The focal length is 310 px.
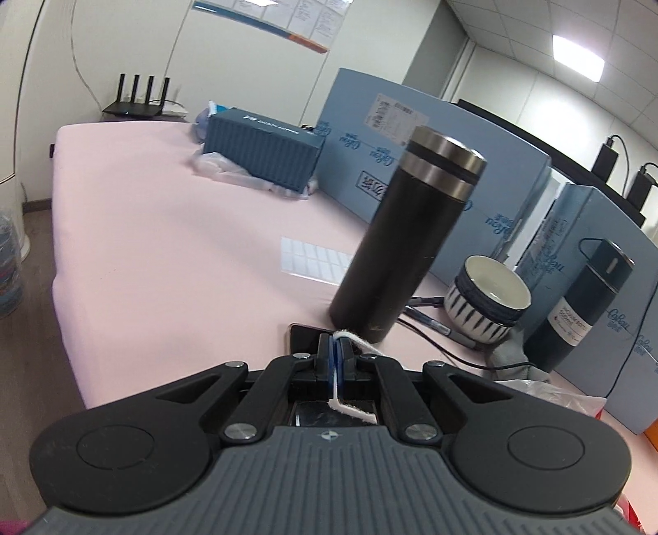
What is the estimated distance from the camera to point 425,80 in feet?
10.386

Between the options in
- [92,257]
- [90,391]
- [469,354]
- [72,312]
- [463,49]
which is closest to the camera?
[90,391]

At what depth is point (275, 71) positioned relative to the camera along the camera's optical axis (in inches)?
73.40

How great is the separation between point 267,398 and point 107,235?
0.320 metres

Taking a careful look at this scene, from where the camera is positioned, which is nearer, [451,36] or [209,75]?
[209,75]

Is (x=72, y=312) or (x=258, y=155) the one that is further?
(x=258, y=155)

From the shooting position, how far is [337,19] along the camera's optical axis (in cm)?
183.5

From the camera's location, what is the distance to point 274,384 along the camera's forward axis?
0.276 feet

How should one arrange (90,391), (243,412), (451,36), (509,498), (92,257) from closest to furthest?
(509,498) < (243,412) < (90,391) < (92,257) < (451,36)

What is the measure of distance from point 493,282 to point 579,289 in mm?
140

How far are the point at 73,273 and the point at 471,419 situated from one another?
32.2 centimetres

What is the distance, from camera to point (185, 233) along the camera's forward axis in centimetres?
34.6

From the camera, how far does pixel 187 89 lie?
4.956 ft

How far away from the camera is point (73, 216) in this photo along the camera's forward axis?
277 mm

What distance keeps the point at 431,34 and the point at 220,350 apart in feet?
12.614

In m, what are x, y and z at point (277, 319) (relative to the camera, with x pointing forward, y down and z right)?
(0.290, 0.049, -0.050)

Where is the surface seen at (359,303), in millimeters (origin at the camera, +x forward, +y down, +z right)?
(287, 32, 27)

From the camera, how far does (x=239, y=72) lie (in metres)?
1.680

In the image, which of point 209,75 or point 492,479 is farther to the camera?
point 209,75

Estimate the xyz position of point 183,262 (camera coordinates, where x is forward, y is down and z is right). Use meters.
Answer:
(0.300, -0.006, -0.155)

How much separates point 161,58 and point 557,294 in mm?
1979

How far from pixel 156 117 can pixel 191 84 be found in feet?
1.550

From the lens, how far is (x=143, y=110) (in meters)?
1.171
